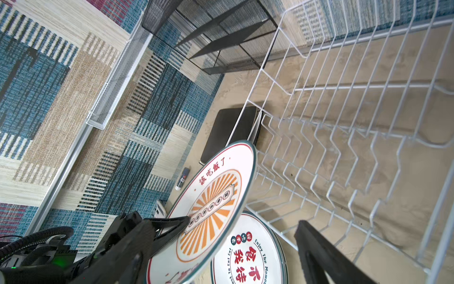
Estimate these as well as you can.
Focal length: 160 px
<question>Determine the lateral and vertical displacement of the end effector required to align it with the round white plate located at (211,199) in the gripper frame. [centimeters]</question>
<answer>1.6 to the left, 8.4 down</answer>
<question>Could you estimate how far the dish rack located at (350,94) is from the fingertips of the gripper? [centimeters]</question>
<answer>38.7</answer>
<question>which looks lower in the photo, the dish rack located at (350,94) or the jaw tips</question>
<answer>the jaw tips</answer>
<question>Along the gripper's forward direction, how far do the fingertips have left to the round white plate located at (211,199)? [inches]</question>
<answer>4.1</answer>
